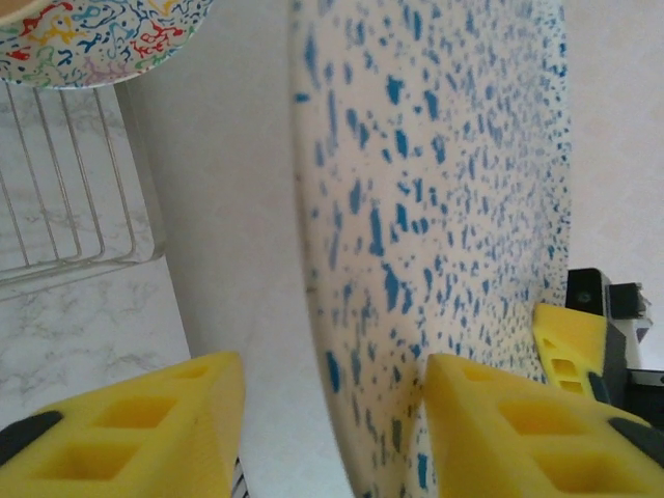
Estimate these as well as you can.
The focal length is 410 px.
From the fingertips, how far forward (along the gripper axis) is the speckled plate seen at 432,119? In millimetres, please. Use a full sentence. Depth-wise, along the approach, the speckled plate seen at 432,119 lies in front of the fingers by 47 mm.
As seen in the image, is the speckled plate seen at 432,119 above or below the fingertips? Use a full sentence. The speckled plate seen at 432,119 appears above the fingertips in the image.
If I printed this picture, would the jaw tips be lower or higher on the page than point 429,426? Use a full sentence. The jaw tips are higher in the picture.
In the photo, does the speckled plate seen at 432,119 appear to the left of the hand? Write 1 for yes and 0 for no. 0
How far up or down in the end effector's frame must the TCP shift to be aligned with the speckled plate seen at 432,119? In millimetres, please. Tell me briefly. The gripper should go 48 mm up.
